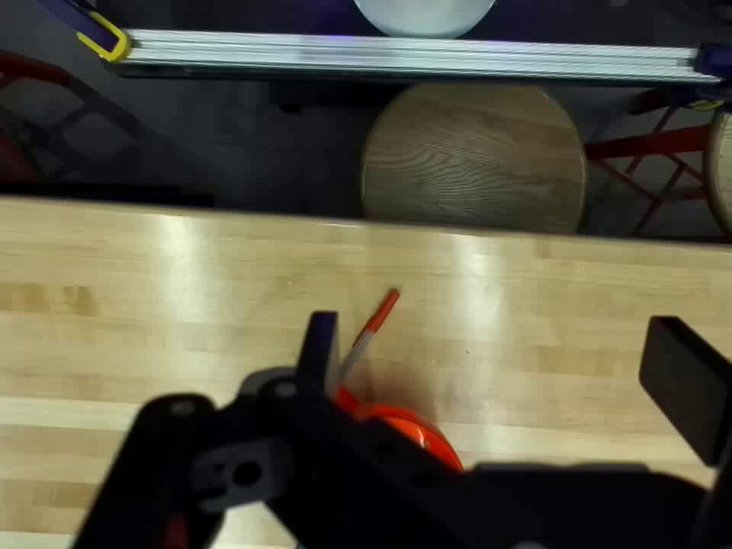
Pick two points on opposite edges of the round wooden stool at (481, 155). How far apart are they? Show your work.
True size ≈ 31.5 cm
Edges: (366, 146), (584, 163)
Size in pixels = √((584 − 366)² + (163 − 146)²) = 219 px
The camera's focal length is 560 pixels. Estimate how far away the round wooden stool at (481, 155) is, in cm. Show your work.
Depth = focal length × true size ÷ size in pixels = 560 × 31.5 ÷ 219 = 80.5 cm
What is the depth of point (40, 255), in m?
0.50
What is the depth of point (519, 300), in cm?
51.1
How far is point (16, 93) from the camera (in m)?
1.40
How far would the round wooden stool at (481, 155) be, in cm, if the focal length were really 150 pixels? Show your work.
Depth = focal length × true size ÷ size in pixels = 150 × 31.5 ÷ 219 = 21.6 cm
